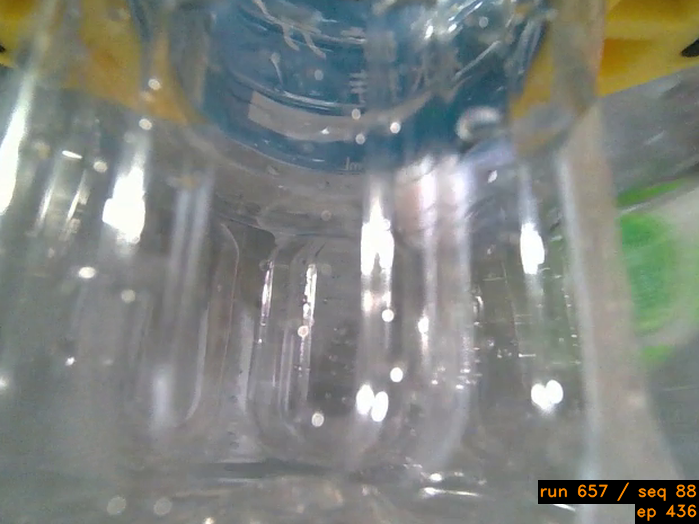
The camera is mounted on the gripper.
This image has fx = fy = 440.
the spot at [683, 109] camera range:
19 cm.
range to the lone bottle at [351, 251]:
18 cm.
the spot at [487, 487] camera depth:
19 cm.
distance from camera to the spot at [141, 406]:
15 cm.
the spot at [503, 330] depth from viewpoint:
19 cm.
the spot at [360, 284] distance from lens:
18 cm.
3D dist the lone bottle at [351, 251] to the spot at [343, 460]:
8 cm.
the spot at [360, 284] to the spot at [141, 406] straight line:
9 cm.
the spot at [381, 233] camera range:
18 cm.
